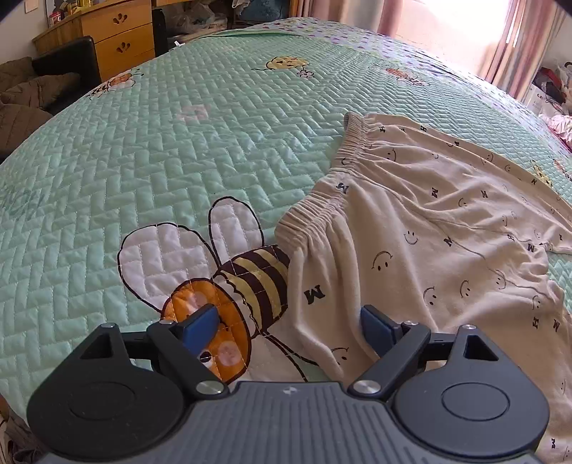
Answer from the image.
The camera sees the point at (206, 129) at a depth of 11 inches.
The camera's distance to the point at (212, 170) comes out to 9 inches.
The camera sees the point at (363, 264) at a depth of 7 inches.
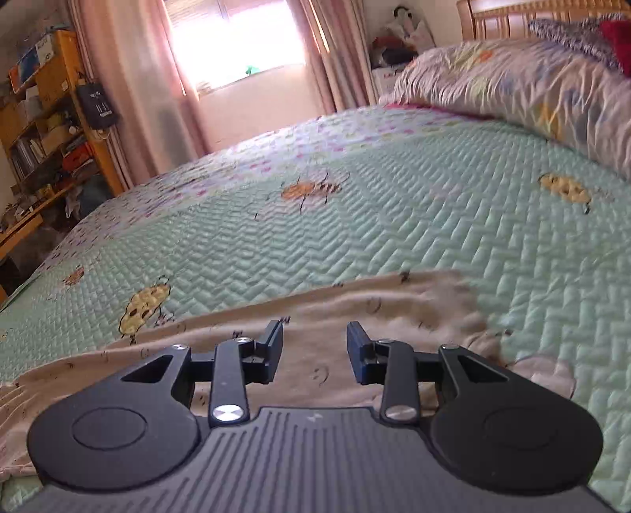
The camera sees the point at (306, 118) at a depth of 83 inches.
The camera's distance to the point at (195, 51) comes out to 69 inches.
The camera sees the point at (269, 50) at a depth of 74 inches.
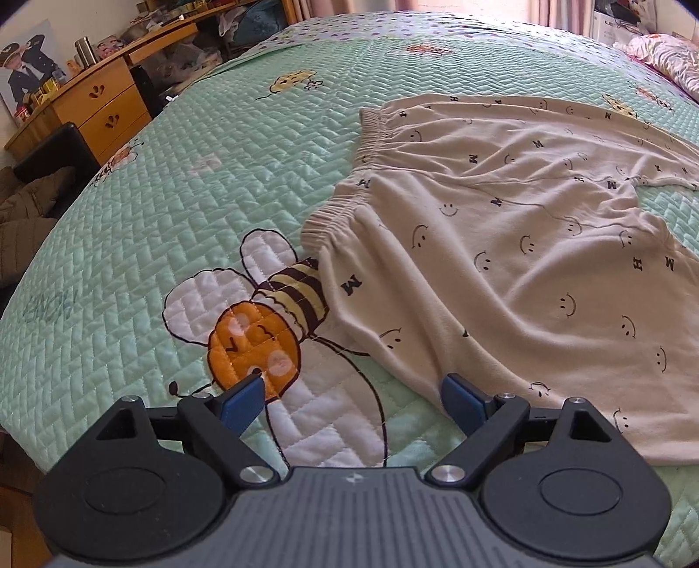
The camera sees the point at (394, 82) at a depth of 16 inches.
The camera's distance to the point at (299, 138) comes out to 13 inches.
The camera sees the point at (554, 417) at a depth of 3 inches.
